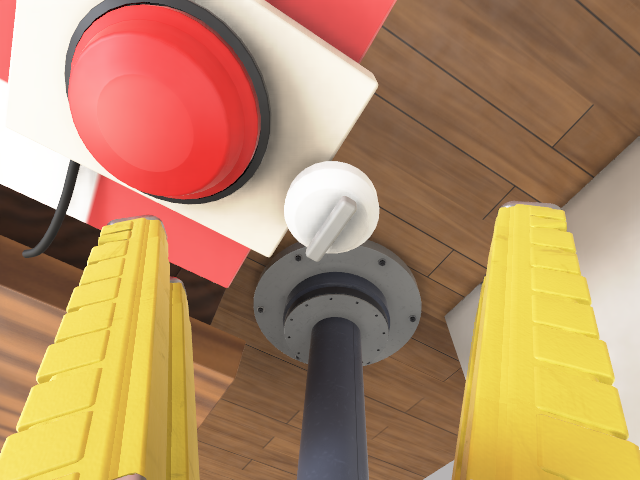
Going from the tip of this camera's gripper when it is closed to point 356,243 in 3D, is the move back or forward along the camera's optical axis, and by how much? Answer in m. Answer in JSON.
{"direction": "forward", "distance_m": 0.035}

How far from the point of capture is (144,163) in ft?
0.524

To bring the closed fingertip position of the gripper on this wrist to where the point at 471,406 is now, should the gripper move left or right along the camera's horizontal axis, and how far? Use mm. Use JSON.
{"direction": "right", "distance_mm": 27}

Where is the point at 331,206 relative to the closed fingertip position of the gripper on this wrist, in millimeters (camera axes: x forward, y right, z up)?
(24, 3, 22)

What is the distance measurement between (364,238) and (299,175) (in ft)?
0.148

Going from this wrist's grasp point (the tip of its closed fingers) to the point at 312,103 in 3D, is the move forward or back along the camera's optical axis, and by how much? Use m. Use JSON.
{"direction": "forward", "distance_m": 0.033}

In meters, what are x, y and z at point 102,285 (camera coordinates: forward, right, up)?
(0.100, -0.060, -0.013)

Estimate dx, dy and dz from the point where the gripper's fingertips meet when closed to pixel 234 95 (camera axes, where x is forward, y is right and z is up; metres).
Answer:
(0.008, -0.039, 0.068)

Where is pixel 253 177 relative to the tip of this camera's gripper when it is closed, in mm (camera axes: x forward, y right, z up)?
(55, -40, 41)

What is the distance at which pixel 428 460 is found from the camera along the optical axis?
1687mm

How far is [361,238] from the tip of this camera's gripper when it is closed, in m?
0.038

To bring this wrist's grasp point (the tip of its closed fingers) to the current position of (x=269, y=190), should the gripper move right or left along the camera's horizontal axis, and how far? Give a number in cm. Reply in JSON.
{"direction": "left", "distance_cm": 3.1}

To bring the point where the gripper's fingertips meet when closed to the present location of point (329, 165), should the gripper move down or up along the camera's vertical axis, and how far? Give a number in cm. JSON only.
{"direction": "up", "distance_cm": 4.2}

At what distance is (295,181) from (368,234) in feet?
0.148

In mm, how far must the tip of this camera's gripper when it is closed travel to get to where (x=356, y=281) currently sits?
930

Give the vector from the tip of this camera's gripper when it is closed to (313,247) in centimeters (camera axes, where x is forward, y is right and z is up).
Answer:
(2.3, -0.6, 0.2)

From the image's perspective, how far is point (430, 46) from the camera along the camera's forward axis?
0.806 m

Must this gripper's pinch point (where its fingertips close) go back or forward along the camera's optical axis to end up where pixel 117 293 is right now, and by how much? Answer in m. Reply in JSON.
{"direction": "back", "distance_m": 0.049}

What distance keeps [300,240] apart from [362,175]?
4.5cm

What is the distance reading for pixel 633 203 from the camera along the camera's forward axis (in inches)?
31.99
